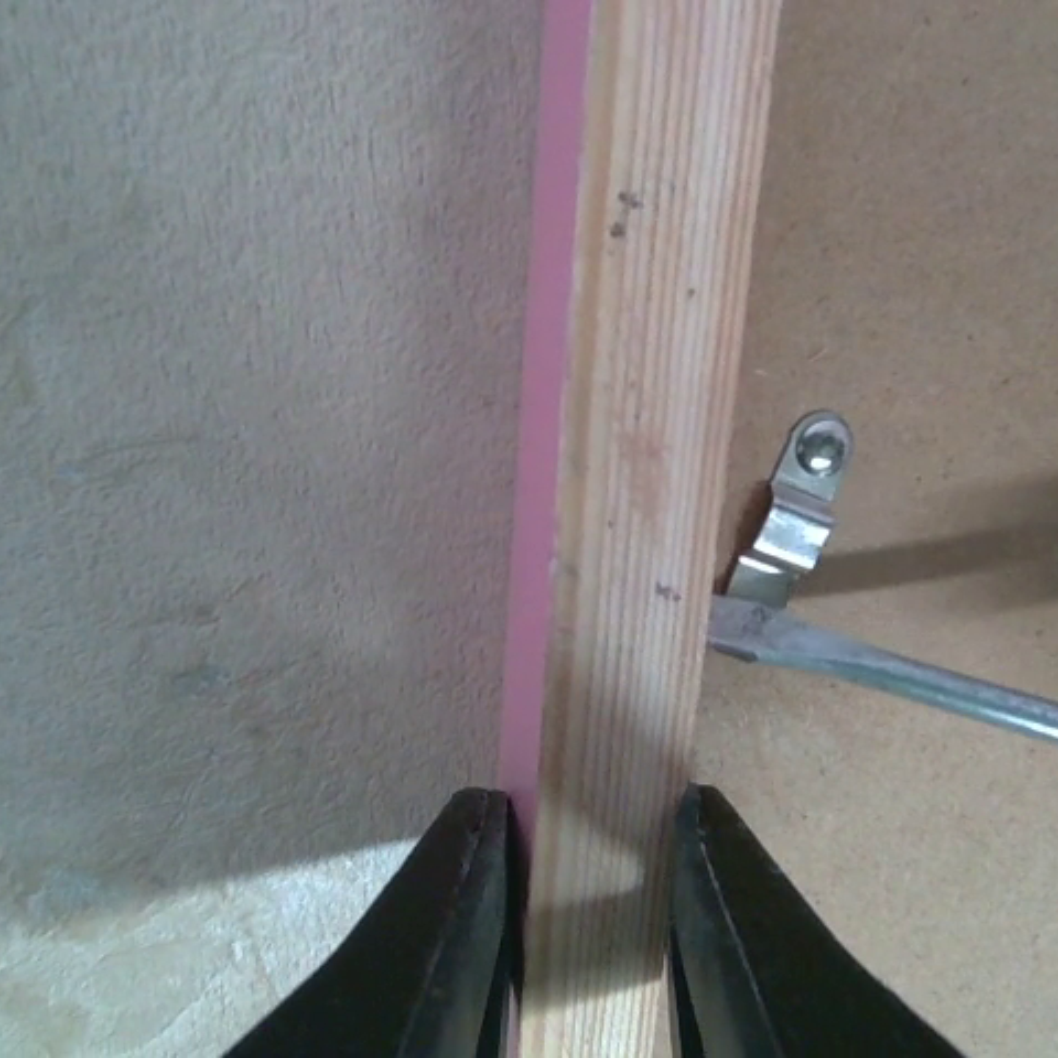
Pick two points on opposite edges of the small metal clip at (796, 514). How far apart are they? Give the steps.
Real span ~ 2.2 cm
Edge pixels: (761, 603), (837, 415)
Span in the image = sqrt((837 - 761)**2 + (603 - 415)**2) = 203 px
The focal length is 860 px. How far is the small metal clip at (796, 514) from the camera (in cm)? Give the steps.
Distance from the camera = focal length * real span / span in the image = 860 * 2.2 / 203 = 9.3 cm
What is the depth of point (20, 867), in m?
0.09
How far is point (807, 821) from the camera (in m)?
0.11
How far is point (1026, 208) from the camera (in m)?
0.09
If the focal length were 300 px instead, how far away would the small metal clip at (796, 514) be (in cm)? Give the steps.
Distance from the camera = focal length * real span / span in the image = 300 * 2.2 / 203 = 3.3 cm
